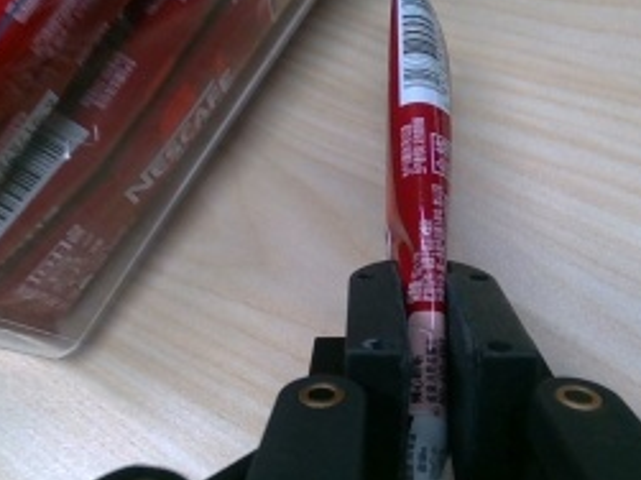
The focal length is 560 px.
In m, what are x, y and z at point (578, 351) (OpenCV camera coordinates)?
(0.055, 0.024, 0.114)

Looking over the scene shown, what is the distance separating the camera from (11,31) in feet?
0.305

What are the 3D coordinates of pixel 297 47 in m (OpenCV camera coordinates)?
(-0.006, -0.058, 0.172)

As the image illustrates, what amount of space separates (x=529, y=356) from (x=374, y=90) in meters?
0.107

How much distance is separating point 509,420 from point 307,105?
4.43 inches

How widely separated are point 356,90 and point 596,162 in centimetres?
6.7

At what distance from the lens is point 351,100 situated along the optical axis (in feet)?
0.518

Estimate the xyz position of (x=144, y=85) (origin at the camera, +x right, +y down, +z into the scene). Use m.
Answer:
(-0.036, -0.032, 0.118)

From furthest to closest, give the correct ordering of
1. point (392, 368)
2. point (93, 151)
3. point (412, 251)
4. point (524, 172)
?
point (524, 172), point (93, 151), point (412, 251), point (392, 368)

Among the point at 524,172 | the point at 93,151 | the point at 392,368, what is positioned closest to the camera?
the point at 392,368

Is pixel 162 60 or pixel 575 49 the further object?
pixel 575 49

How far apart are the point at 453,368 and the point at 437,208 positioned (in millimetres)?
29

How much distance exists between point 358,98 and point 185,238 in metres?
0.061

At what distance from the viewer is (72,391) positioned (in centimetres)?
13.2

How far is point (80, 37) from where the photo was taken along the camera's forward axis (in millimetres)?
103

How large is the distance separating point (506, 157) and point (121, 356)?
0.107 metres

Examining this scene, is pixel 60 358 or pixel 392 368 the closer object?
pixel 392 368

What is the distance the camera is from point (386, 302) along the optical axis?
0.084 metres

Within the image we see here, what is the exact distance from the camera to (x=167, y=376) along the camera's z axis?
12.9 cm

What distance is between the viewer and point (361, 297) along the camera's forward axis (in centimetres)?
8.6

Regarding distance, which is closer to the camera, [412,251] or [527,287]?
[412,251]

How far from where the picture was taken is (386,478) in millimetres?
74

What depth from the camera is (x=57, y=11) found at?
9.7cm
